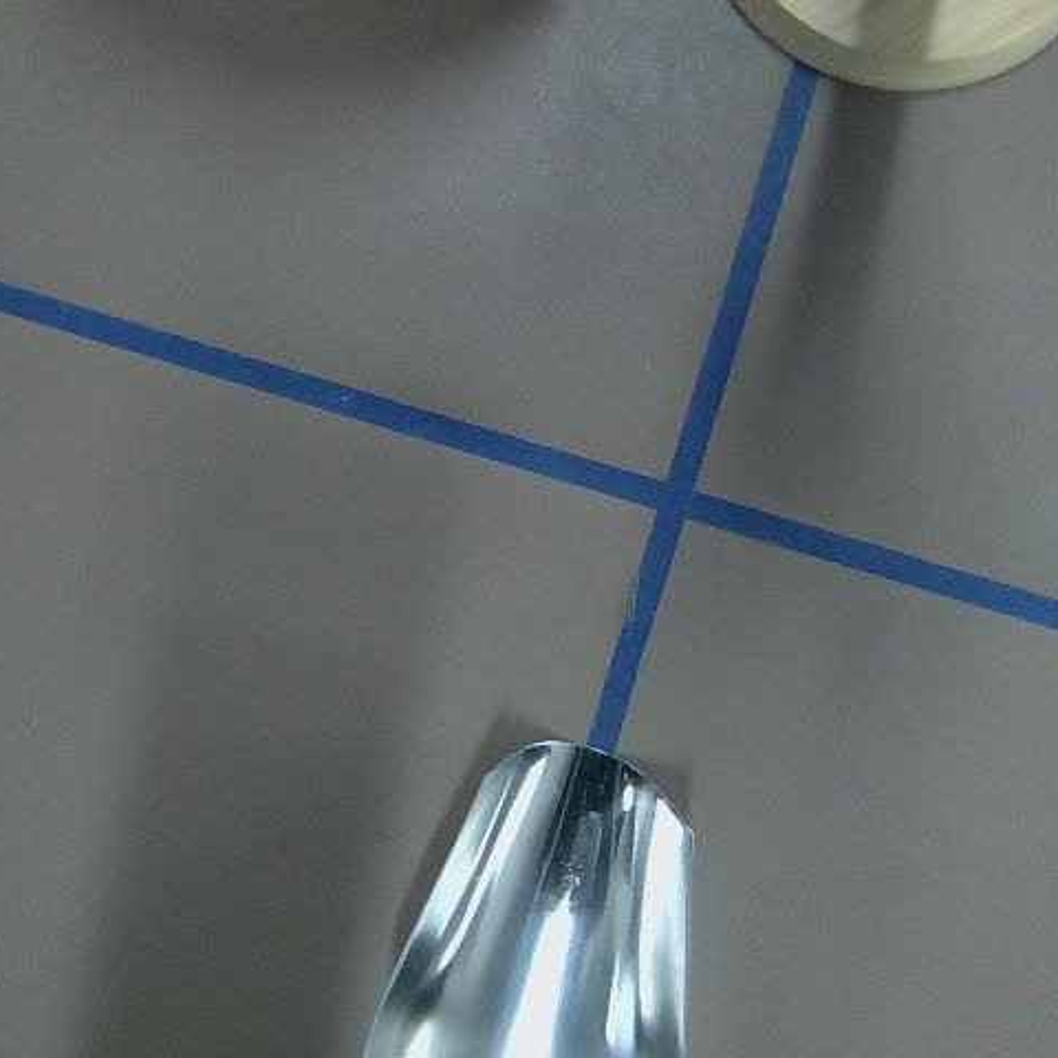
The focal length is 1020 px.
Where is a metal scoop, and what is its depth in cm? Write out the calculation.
Pixel: (547, 948)
Opposite edges: (429, 898), (687, 906)
Apparent size = sqrt((687 - 429)^2 + (906 - 898)^2) = 258 px
True size ≈ 8.2 cm
Depth = focal length * true size / apparent size = 1020 * 8.2 / 258 = 32.4 cm
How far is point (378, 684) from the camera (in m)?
0.346
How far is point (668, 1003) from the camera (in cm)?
32.1
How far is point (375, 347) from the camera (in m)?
0.350
